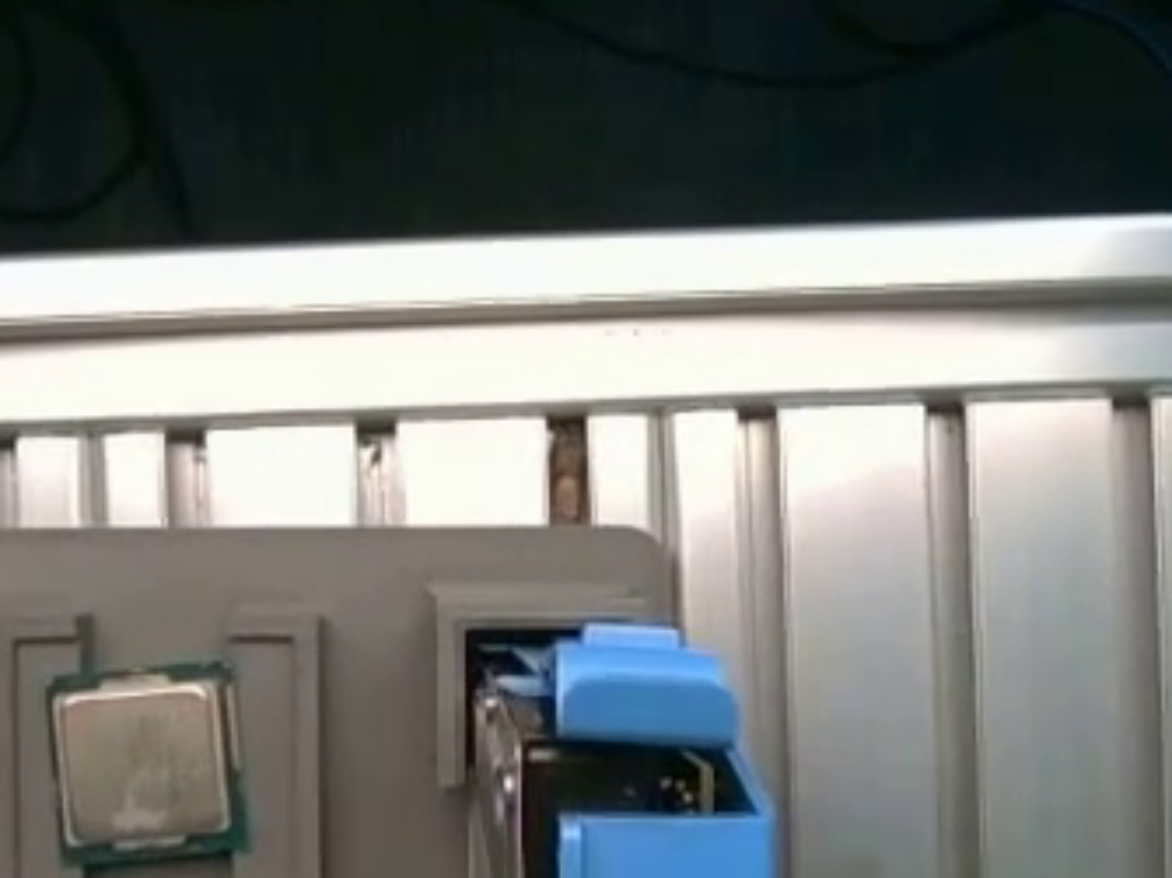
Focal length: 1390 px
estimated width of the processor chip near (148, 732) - 3.5 cm
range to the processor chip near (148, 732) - 26.9 cm
